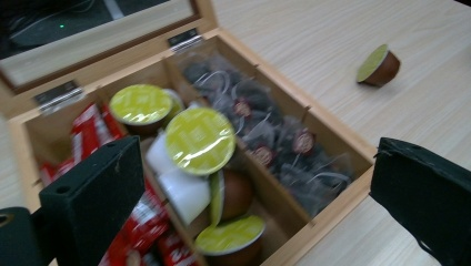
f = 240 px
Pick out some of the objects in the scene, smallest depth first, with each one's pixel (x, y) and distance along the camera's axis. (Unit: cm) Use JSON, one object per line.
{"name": "red candy wrapper", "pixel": [149, 220], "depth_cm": 16.2}
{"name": "red candy wrapper", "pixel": [47, 171], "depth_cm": 17.1}
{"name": "red candy wrapper", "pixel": [170, 245], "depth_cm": 17.5}
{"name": "white plastic creamer cup", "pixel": [188, 194], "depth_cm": 18.3}
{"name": "red candy wrapper", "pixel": [64, 166], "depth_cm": 18.4}
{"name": "tea bag", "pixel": [316, 190], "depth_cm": 18.9}
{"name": "red candy wrapper", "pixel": [90, 132], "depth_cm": 19.1}
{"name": "tea bag", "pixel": [341, 164], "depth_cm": 19.6}
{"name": "tea bag", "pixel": [296, 146], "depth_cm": 20.9}
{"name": "red candy wrapper", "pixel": [113, 129], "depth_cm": 21.0}
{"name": "white plastic creamer cup", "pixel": [157, 156], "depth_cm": 21.1}
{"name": "tea bag", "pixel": [260, 140], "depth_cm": 21.2}
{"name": "wooden box", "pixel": [37, 137], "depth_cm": 21.5}
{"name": "white plastic creamer cup", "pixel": [193, 104], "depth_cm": 22.6}
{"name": "tea bag", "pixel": [221, 102], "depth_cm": 22.6}
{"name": "tea bag", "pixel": [250, 94], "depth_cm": 23.4}
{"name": "tea bag", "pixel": [209, 85], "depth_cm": 24.1}
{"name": "tea bag", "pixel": [217, 62], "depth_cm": 25.7}
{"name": "tea bag", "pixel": [192, 65], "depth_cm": 26.2}

